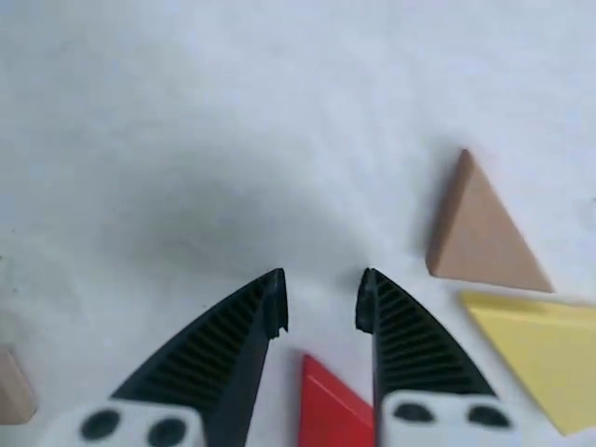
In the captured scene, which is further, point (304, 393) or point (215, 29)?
point (304, 393)

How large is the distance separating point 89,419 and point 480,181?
94 millimetres

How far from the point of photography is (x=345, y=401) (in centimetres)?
14.0

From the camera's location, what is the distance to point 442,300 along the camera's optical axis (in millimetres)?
125

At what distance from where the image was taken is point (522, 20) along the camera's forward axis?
3.43 inches

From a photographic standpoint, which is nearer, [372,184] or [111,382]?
[372,184]

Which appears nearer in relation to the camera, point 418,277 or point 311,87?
point 311,87

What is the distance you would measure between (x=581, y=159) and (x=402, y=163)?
0.138 ft

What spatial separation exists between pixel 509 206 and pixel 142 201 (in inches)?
3.80

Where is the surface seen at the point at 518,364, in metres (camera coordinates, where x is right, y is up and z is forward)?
(0.062, -0.041, 0.124)

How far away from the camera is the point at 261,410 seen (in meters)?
0.15

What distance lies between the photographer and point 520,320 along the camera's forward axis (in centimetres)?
11.6

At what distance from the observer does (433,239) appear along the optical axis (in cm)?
11.3

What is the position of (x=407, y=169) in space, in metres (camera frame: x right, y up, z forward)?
(0.025, 0.013, 0.105)

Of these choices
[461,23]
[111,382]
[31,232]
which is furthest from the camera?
[111,382]

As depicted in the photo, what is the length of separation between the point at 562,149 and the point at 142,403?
10.7cm

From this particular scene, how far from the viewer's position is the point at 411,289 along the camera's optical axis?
0.12 meters

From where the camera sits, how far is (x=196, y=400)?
8.2 cm

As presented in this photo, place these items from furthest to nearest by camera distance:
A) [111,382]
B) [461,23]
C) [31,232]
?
[111,382], [31,232], [461,23]

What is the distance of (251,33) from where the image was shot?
9.2cm

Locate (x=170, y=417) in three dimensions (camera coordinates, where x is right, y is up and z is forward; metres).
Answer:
(-0.024, -0.035, 0.075)

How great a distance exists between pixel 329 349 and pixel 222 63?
0.302 ft

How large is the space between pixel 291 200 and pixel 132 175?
0.137ft
